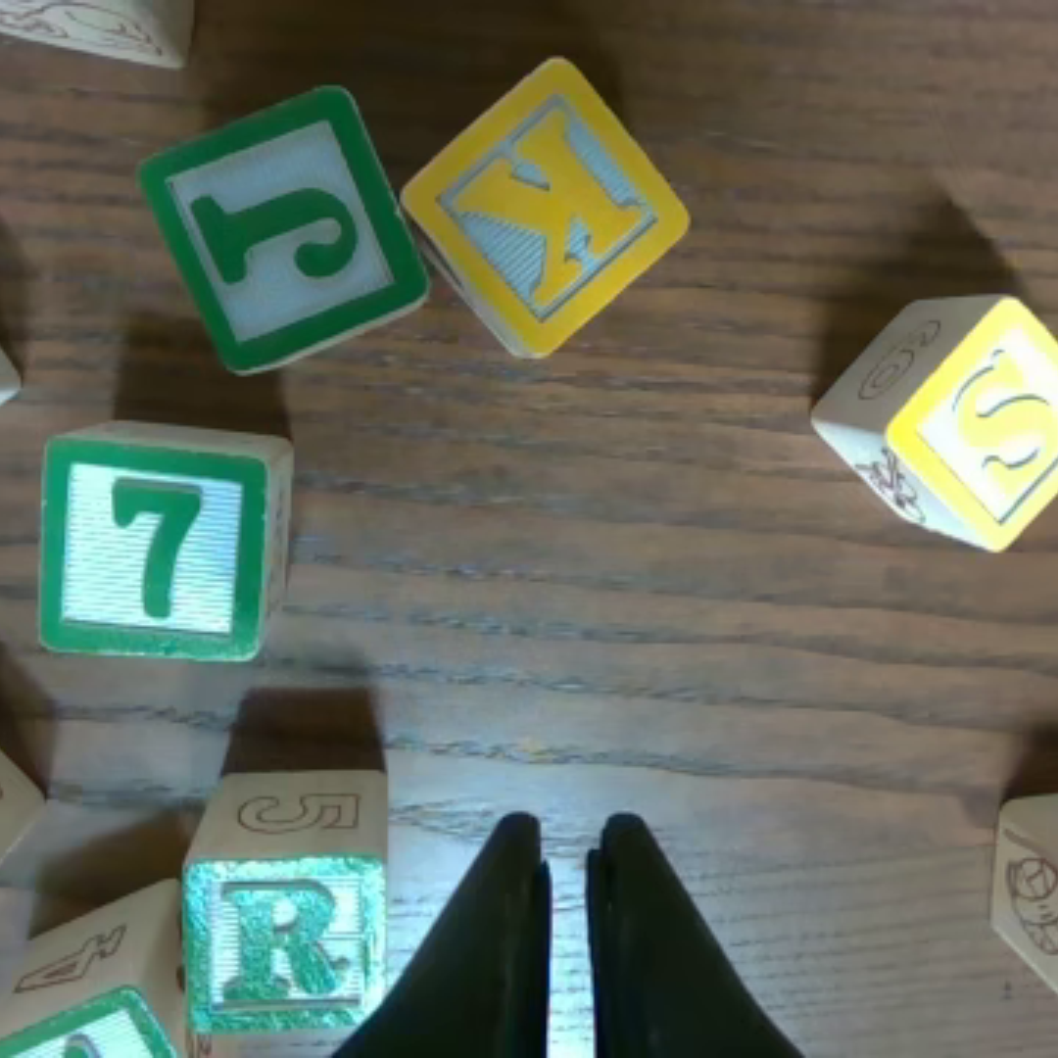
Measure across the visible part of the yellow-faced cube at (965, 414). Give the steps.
Real size ~ 3.9 cm
Edge pixels: (884, 333), (1048, 497)
Size in the image = sqrt((1048 - 884)**2 + (497 - 333)**2) = 232 px
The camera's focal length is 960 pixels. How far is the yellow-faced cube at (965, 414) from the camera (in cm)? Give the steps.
Depth = focal length * real size / size in the image = 960 * 3.9 / 232 = 16.1 cm
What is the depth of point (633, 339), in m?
0.168
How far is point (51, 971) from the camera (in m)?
0.156
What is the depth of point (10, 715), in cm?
16.3
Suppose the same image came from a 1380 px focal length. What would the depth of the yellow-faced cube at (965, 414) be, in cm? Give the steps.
Depth = focal length * real size / size in the image = 1380 * 3.9 / 232 = 23.2 cm
